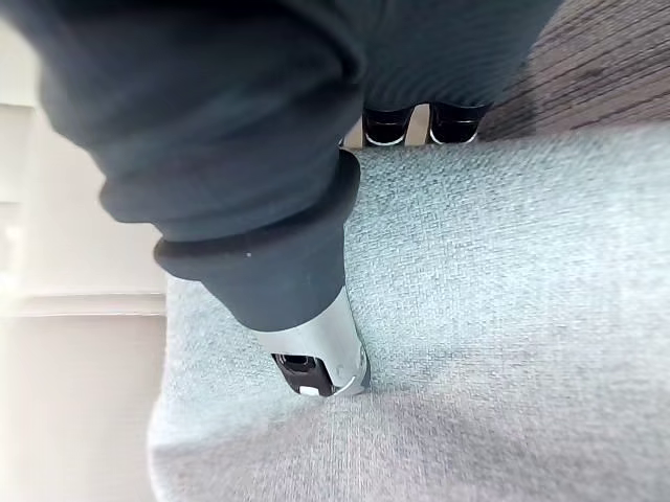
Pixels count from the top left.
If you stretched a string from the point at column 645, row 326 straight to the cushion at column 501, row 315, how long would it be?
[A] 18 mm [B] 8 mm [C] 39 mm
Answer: C
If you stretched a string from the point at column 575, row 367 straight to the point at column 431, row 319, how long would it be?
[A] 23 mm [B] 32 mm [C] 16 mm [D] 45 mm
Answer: D
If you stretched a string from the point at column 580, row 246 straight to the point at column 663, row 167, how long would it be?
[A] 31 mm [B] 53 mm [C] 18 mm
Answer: A
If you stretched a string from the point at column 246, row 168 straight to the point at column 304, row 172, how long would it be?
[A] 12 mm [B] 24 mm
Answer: A
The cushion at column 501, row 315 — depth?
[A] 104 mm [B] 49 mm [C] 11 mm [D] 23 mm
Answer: A
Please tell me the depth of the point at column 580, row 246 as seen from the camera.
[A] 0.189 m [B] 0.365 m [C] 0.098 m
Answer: C
